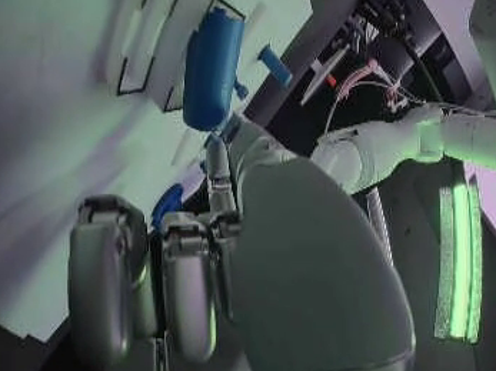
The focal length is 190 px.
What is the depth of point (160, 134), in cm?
16.1
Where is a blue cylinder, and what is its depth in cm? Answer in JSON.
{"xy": [210, 69], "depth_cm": 10.0}
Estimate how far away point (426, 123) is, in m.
0.358
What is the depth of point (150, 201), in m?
0.240
